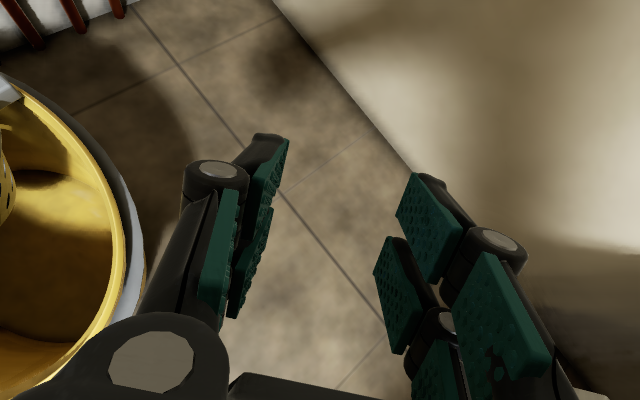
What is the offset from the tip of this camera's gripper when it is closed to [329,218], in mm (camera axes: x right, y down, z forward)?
(13, 25, 551)

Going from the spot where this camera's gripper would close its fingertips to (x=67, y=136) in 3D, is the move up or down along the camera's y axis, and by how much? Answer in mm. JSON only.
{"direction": "up", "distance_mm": 77}

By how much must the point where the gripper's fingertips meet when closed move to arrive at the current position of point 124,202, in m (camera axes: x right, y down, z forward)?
(-0.211, -0.009, 0.233)

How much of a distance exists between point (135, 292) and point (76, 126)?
190mm

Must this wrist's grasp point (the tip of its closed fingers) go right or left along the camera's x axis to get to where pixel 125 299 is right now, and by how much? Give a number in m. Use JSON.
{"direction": "left", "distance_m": 0.196}

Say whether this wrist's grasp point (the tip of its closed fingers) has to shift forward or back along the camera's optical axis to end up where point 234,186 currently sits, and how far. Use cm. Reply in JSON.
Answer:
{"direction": "back", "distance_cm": 4.7}

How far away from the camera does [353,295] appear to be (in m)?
0.652

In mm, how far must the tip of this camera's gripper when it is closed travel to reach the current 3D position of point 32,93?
411

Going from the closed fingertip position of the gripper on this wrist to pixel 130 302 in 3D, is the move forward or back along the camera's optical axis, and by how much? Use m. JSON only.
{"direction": "forward", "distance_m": 0.208}

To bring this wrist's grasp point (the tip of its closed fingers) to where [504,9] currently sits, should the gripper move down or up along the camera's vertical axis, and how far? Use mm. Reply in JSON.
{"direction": "up", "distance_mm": 252}

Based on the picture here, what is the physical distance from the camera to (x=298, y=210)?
2.188 ft

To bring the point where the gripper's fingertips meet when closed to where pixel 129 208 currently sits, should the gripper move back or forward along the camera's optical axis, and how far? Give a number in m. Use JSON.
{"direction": "forward", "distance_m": 0.233}

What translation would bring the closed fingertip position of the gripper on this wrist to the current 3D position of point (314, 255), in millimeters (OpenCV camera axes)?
(-16, 94, 524)

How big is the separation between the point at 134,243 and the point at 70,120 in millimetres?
152

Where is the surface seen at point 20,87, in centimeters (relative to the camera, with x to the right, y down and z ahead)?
(-31.7, -11.9, 36.4)

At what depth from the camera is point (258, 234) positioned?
0.401 ft

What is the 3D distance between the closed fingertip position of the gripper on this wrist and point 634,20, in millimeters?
432

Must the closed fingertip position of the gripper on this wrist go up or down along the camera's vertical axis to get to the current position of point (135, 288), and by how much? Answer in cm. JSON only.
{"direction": "down", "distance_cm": 7.6}

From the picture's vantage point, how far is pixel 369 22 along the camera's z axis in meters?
0.608
